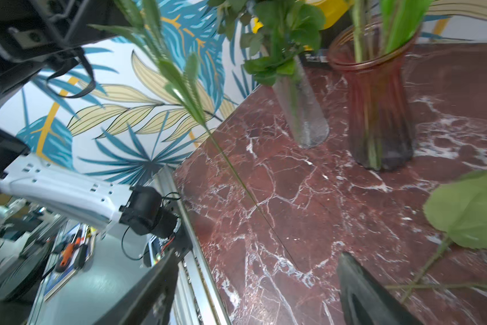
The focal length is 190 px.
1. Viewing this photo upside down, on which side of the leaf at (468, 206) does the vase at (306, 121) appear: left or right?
right
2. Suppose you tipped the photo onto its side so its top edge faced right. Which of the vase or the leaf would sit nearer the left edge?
the leaf
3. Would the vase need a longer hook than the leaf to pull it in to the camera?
yes
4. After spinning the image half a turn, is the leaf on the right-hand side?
no
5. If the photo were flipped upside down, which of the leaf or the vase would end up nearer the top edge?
the leaf
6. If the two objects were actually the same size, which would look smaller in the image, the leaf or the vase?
the vase
